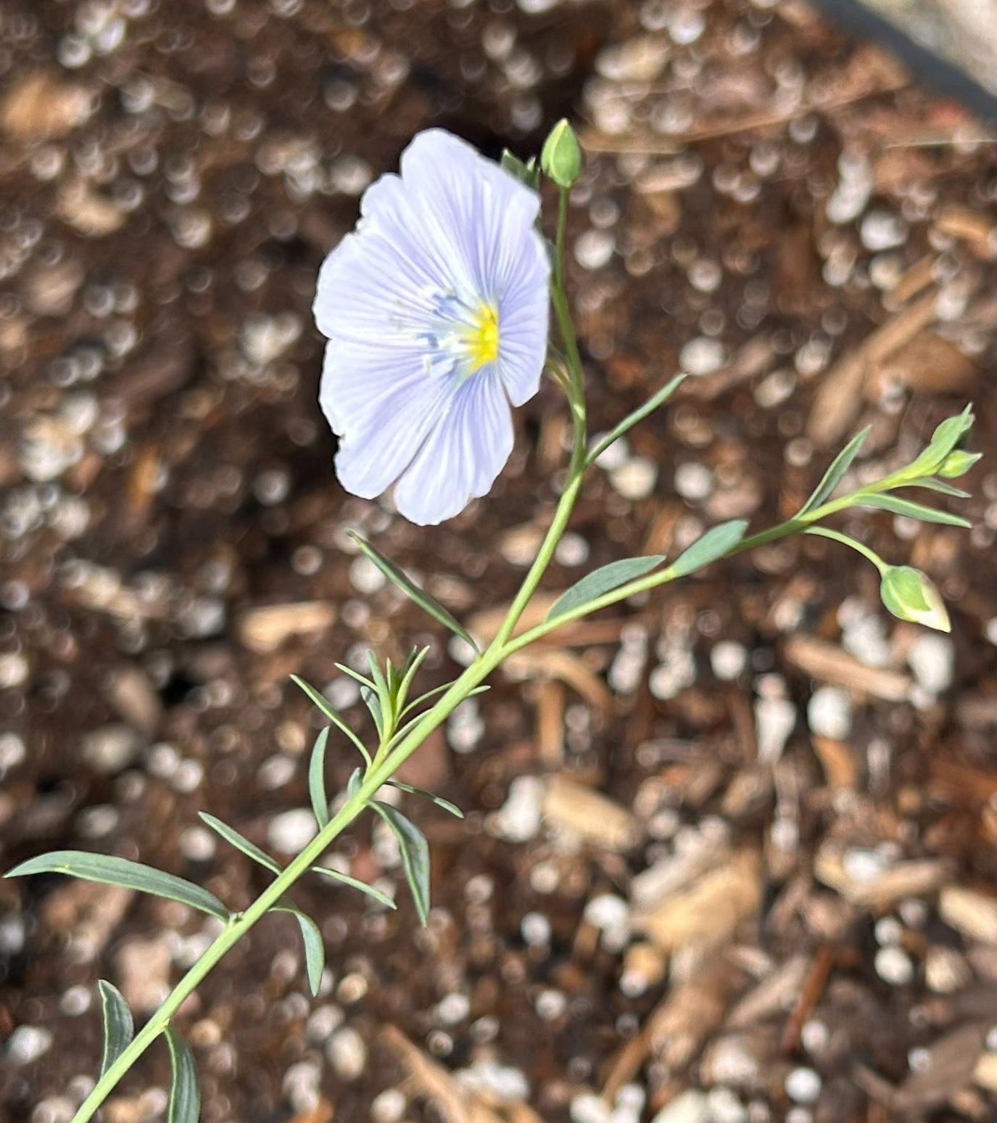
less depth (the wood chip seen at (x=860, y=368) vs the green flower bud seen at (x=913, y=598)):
green flower bud
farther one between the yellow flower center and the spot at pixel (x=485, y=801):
spot at pixel (x=485, y=801)
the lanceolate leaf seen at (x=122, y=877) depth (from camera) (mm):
163
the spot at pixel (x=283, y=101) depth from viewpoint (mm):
288
